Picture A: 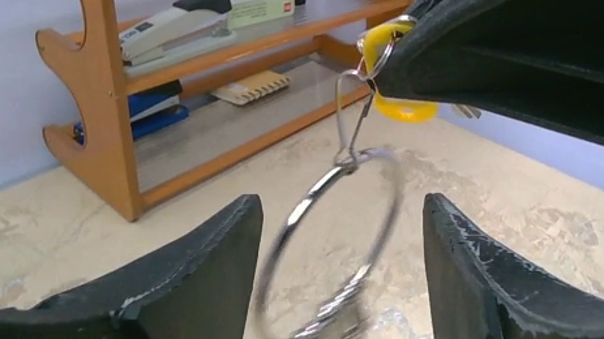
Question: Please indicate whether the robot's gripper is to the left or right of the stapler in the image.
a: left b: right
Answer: b

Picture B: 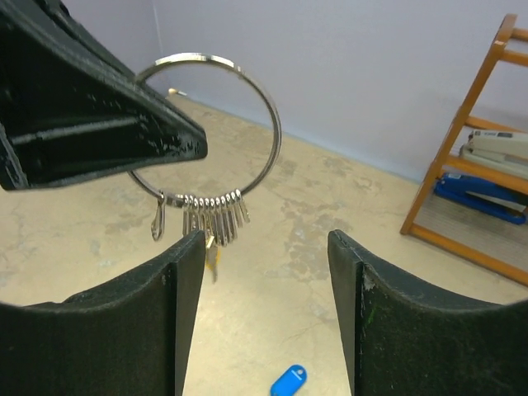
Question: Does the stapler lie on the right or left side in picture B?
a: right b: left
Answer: a

